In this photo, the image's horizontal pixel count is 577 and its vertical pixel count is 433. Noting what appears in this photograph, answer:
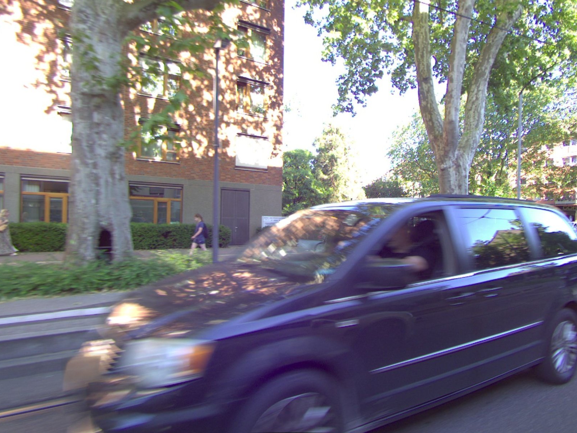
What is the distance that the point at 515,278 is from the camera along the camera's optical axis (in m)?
2.94

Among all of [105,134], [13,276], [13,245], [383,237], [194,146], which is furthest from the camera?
[194,146]

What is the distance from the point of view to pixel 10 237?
13.4 m

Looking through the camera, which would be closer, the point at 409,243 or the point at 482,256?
the point at 409,243

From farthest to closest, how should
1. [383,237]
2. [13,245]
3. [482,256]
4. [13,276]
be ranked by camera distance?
[13,245] > [13,276] > [383,237] > [482,256]

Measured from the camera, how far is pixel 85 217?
245 inches

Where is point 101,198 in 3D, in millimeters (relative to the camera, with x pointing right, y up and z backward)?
(-3326, 308, -6373)

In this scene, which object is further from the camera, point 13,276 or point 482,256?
point 13,276

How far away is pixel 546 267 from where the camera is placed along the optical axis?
321cm

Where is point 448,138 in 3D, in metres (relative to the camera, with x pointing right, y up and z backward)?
(5.05, 2.39, -11.18)

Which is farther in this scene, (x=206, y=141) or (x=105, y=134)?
(x=206, y=141)

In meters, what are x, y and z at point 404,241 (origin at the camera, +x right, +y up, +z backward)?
(0.84, -0.17, -2.54)

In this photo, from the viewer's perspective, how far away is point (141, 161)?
683 inches

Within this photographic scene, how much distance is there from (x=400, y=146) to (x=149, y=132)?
188 ft

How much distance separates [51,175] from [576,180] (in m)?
57.4

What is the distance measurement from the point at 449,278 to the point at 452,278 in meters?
0.06

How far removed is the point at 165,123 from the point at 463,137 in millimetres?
9873

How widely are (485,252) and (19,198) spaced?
17865 mm

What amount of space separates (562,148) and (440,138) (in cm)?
6388

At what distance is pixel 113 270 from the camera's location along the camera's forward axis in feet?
20.4

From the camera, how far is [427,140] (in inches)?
470

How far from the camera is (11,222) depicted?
13.8 meters

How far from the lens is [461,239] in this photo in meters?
3.15
